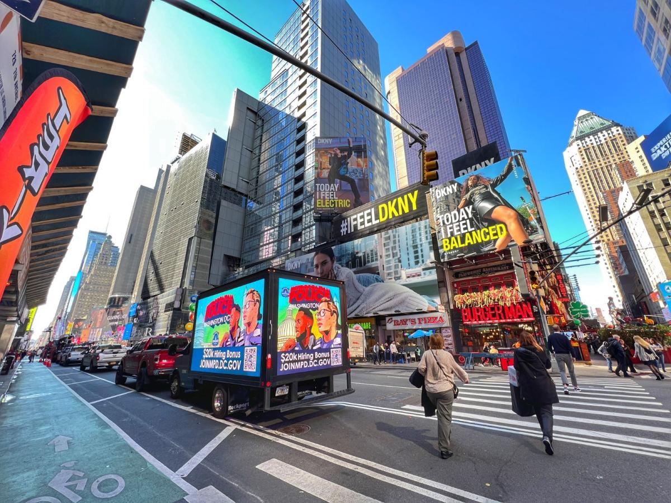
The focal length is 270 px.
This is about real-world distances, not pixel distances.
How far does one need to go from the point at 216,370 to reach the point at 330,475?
477 cm

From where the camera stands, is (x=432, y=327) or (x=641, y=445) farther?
(x=432, y=327)

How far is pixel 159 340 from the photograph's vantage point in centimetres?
1264

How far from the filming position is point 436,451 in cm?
464

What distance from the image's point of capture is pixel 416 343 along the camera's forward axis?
91.7ft

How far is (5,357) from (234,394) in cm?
2527

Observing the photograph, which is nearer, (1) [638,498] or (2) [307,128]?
(1) [638,498]

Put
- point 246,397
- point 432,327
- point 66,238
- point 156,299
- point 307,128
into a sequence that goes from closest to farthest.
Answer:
point 246,397 → point 66,238 → point 432,327 → point 307,128 → point 156,299

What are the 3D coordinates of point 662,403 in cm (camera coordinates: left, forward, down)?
(-854, 717, 398)

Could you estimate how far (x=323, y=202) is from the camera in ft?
135

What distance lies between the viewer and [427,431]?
5668 mm

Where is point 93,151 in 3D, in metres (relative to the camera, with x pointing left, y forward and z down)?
(6.45, 7.31, -2.67)

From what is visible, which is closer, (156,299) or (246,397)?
(246,397)

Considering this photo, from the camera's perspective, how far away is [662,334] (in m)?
15.6

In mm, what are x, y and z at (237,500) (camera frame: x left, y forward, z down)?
(1207, 3396, 3081)

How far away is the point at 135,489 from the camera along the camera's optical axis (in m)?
3.79

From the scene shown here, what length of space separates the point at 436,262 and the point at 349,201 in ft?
62.8

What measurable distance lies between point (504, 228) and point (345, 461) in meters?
23.4

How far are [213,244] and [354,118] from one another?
156ft

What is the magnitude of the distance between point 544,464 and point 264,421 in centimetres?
580

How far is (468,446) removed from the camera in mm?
4758

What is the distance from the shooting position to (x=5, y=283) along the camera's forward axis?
347 cm

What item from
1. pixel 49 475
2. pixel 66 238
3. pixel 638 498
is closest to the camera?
pixel 638 498
